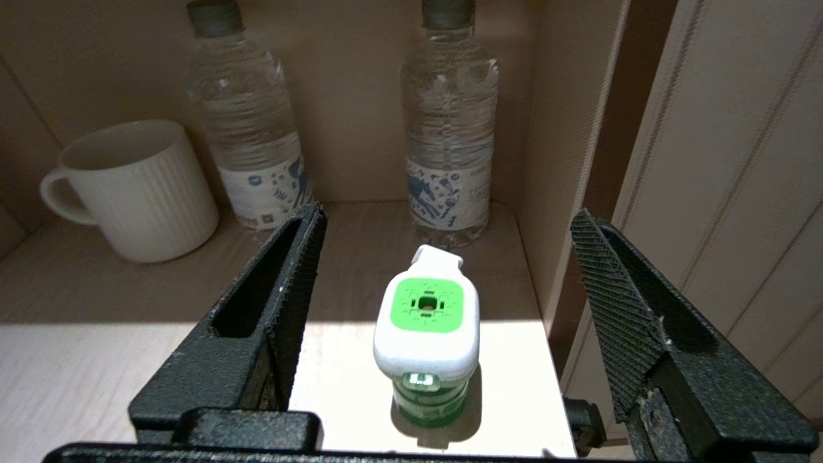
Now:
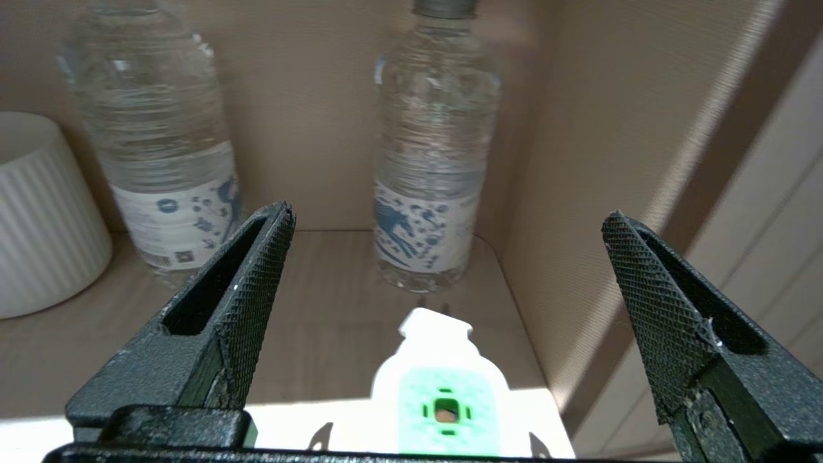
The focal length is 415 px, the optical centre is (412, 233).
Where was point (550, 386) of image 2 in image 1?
[543, 319]
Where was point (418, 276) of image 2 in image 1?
[444, 234]
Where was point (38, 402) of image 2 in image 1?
[179, 315]
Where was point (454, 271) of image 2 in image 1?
[472, 229]
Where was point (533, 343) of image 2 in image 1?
[536, 287]
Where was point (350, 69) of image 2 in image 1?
[385, 70]
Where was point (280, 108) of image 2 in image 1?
[333, 103]
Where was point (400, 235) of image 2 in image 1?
[426, 199]
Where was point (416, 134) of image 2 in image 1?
[431, 119]
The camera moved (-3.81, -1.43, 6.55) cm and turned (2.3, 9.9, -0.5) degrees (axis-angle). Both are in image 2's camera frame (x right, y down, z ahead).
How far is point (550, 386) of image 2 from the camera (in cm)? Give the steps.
In image 1: (543, 319)
Lens distortion: small
With the camera's turn undone = (543, 319) rotated by (-2.3, -9.9, 0.5) degrees = (468, 334)
Parallax in x = 468 - 550 = -82 px
Pixels from centre = 468 - 412 = 56 px
Depth = (focal length · move right - pixels from centre · move ahead) / parallax = (415 · (-3.81) - 56 · 6.55) / (-82) = (-1581.15 - 366.8) / (-82) = -1947.95 / (-82) = 23.8 cm
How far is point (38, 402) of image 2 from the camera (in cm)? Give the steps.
In image 1: (179, 315)
Lens distortion: small
With the camera's turn undone = (179, 315) rotated by (-2.3, -9.9, 0.5) degrees = (70, 341)
Parallax in y = 341 - 402 = -61 px
Pixels from centre = 341 - 233 = 108 px
Depth = (focal length · move down - pixels from centre · move ahead) / parallax = (415 · (-1.43) - 108 · 6.55) / (-61) = (-593.45 - 707.4) / (-61) = -1300.85 / (-61) = 21.3 cm
